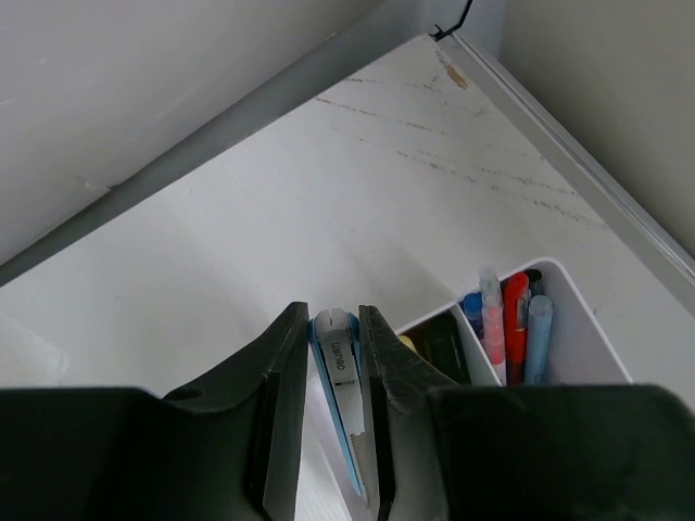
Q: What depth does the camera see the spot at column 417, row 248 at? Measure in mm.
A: 348
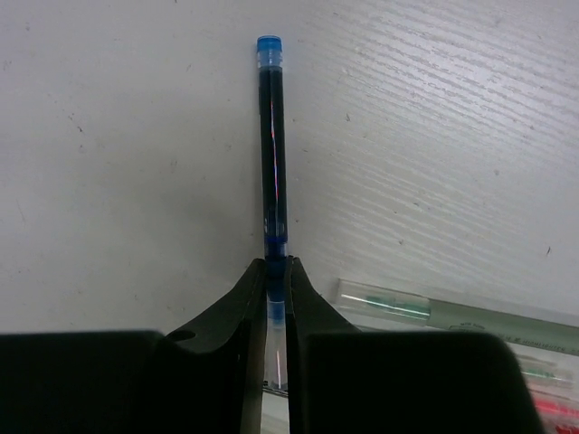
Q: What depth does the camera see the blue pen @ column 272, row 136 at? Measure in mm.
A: 142
